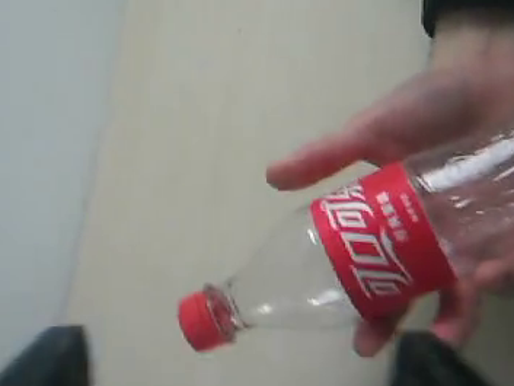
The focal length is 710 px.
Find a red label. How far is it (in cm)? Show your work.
Pixel: (386, 257)
Endpoints: (352, 182), (408, 301)
Size in pixels = √((408 - 352)² + (301 - 182)²) = 132 px
Physical size ≈ 4.7 cm
Distance = focal length · physical size / size in pixels = 710 · 4.7 / 132 = 25.3 cm
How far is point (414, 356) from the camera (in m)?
0.10
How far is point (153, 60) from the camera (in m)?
0.63
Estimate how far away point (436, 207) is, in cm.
25.6
